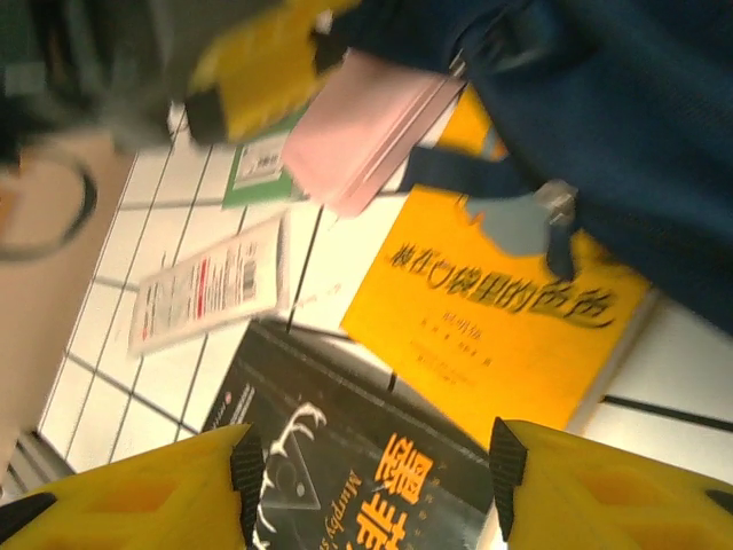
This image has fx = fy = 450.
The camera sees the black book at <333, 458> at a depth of 25.0 centimetres.
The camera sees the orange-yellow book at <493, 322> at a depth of 21.3 centimetres.
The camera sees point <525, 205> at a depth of 22.2 centimetres.
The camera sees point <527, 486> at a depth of 7.3 centimetres.
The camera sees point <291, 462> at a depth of 26.8 centimetres.
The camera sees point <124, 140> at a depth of 15.2 centimetres.
